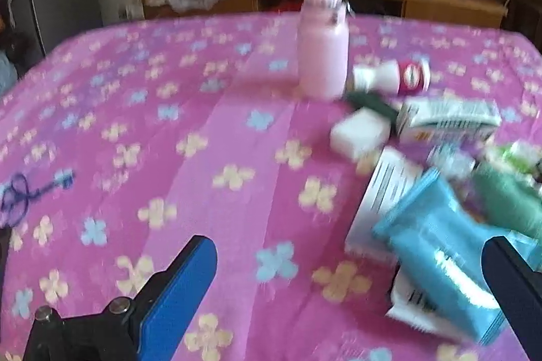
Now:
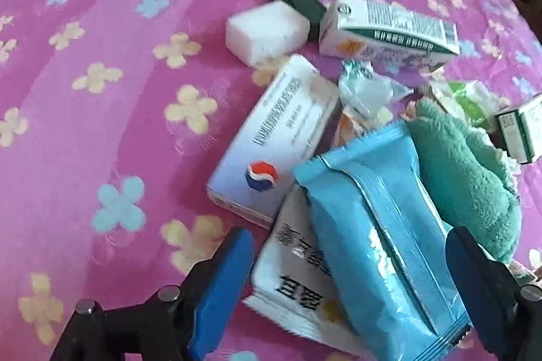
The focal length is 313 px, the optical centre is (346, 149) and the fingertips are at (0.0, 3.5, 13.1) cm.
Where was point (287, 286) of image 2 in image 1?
[414, 297]
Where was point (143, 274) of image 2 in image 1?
[300, 306]
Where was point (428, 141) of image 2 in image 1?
[485, 190]
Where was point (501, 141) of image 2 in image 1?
out of view
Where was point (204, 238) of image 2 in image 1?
[345, 277]
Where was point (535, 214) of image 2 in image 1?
out of view
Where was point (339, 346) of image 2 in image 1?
[447, 334]
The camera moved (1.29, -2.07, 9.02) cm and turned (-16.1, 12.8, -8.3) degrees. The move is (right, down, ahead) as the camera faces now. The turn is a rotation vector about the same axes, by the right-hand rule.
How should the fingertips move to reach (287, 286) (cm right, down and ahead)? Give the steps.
In image 1: (414, 297)
Lens distortion: too large to triangulate
Depth by eye ≈ 13.7 cm
Right of the camera ≈ -2.8 cm
Down from the camera ≈ 6.5 cm
From the fingertips = (right, down, depth) - fingertips = (-2.8, 6.5, 13.7) - (0.0, 3.5, 13.1) = (-2.8, 3.0, 0.6) cm
Between the fingers? no
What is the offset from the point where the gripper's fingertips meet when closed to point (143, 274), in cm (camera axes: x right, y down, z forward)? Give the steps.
In image 1: (300, 306)
Lens distortion: too large to triangulate
Depth by eye ≈ 13.1 cm
Right of the camera ≈ -10.9 cm
Down from the camera ≈ 6.6 cm
From the fingertips = (right, down, depth) - fingertips = (-10.9, 6.6, 13.1) - (0.0, 3.5, 13.1) = (-10.9, 3.1, 0.0) cm
Between the fingers? no
